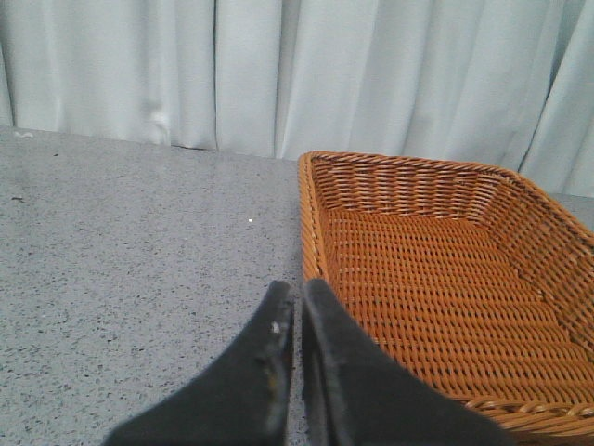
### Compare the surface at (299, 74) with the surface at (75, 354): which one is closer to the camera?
The surface at (75, 354).

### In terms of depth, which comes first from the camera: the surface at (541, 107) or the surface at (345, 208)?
The surface at (345, 208).

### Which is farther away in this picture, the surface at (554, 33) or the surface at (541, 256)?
The surface at (554, 33).

